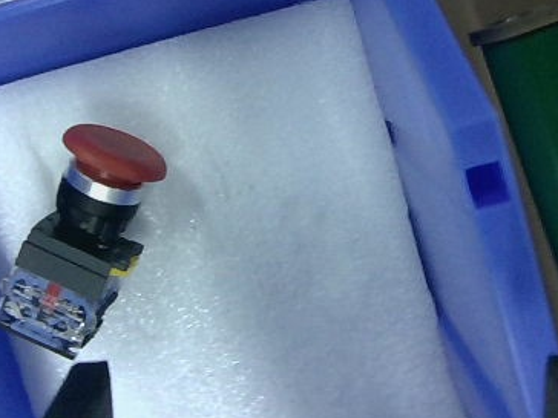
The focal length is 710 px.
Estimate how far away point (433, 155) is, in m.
0.192
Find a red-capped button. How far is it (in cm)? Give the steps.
Pixel: (115, 158)
Endpoints: (63, 141), (165, 175)
Size in the image = sqrt((165 - 63)^2 + (175 - 141)^2) = 108 px
True size: about 3.7 cm
Distance from the camera = focal length * true size / size in the image = 710 * 3.7 / 108 = 24.3 cm
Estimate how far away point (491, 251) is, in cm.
16.6
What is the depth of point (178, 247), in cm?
27.8
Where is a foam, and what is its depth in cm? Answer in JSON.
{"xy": [269, 342], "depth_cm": 28.1}
